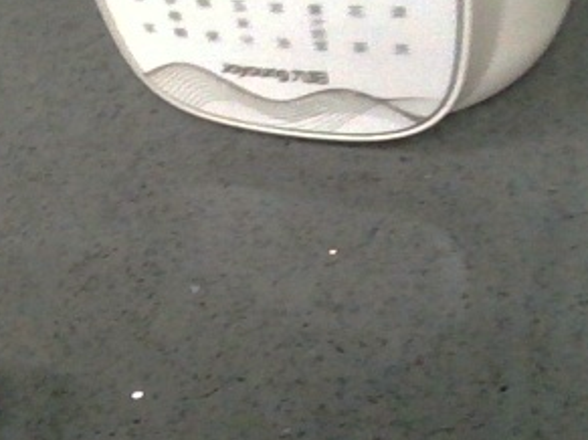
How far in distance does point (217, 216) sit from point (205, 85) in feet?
0.193

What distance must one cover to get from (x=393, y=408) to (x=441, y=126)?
14.0cm

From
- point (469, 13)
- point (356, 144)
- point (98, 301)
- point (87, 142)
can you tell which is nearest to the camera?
point (469, 13)

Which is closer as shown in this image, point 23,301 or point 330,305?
point 330,305

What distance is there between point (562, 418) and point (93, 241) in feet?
0.687

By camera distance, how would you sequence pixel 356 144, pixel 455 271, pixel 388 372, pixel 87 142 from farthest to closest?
pixel 87 142 > pixel 356 144 > pixel 455 271 > pixel 388 372

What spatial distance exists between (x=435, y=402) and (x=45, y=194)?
21.3cm

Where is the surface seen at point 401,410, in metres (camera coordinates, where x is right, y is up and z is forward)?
(0.037, -0.068, 0.289)

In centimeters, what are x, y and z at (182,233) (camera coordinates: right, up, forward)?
(-5.0, -0.6, 35.9)

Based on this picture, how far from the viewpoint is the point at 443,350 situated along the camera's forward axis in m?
0.300

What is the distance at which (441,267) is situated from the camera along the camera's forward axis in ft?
1.060

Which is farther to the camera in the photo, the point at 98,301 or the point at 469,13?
the point at 98,301

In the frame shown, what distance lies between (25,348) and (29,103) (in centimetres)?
16.0

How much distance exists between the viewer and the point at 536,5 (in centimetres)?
31.2

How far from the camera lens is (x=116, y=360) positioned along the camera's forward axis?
1.059ft

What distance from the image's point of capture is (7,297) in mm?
352

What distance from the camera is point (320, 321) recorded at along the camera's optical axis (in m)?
0.318

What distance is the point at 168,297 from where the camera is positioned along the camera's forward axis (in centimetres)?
33.8

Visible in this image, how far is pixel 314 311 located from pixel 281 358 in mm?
23

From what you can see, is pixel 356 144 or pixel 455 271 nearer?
pixel 455 271

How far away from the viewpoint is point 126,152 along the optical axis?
397 mm

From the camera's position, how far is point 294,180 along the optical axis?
1.198ft

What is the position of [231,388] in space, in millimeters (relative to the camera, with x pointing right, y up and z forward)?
(-24, -64, 306)
